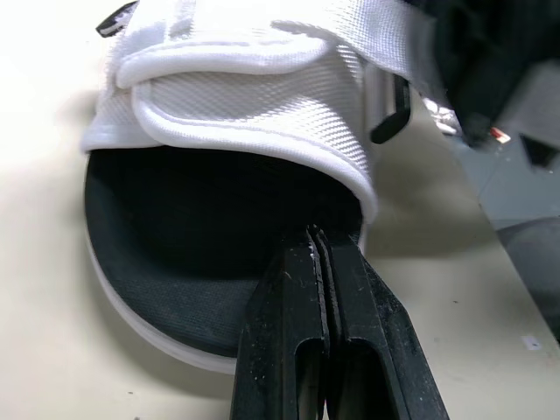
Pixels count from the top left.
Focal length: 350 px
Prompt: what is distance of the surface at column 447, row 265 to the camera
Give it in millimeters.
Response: That's 115mm.

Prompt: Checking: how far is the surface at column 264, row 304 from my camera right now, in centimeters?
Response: Somewhere near 6.4cm.

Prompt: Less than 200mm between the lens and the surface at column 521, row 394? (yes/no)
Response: Yes

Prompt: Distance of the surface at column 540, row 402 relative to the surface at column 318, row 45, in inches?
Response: I get 4.2in.

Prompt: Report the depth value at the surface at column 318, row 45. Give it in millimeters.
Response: I'd estimate 79mm.

